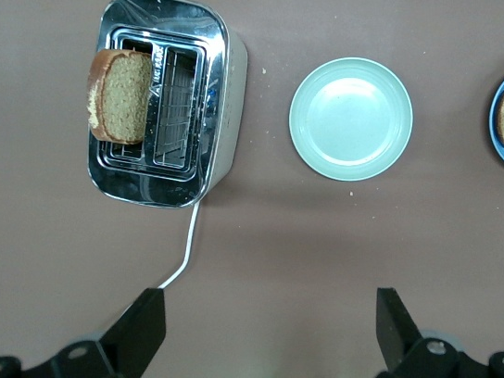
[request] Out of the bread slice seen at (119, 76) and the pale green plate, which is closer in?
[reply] the bread slice
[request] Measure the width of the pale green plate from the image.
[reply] 19.9 cm
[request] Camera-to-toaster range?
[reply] 43.7 cm
